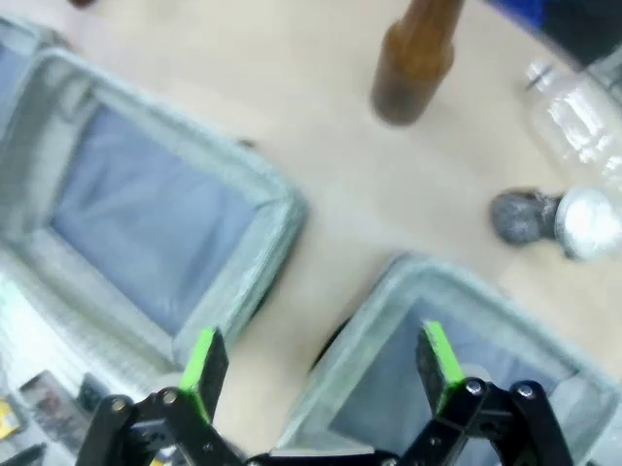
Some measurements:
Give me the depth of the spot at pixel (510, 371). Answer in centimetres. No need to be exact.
30 centimetres.

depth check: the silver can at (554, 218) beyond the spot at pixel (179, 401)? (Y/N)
Y.

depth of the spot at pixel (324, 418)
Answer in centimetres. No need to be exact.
31 centimetres.

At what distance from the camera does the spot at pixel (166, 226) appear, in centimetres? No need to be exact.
33 centimetres.

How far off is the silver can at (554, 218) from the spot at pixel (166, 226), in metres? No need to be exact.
0.33 metres.

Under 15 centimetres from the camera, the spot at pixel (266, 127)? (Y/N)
N.

